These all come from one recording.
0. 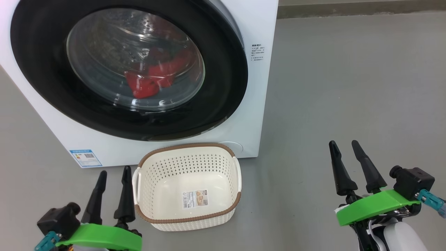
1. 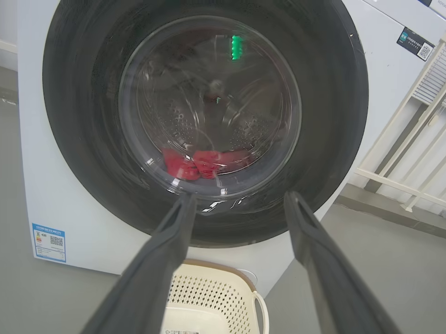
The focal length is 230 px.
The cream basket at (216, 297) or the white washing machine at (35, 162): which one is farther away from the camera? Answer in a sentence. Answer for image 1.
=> The cream basket, it's more distant.
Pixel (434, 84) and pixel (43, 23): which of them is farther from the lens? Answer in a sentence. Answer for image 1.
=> I'd go with pixel (434, 84).
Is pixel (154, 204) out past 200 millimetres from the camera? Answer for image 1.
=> Yep
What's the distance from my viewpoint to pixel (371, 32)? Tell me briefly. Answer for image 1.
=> Maybe 310 millimetres.
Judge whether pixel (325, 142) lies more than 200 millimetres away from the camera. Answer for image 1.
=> Yep
